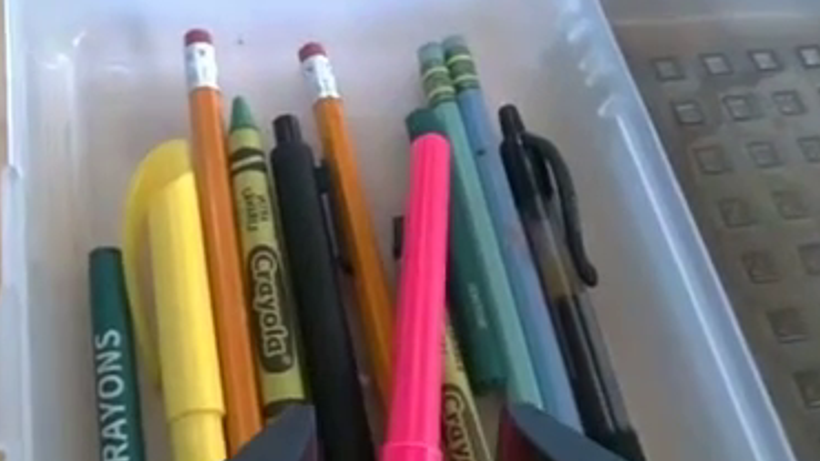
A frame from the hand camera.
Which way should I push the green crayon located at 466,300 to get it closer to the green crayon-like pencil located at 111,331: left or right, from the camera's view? Left
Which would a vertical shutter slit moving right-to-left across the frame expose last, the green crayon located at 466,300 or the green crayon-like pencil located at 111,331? The green crayon-like pencil
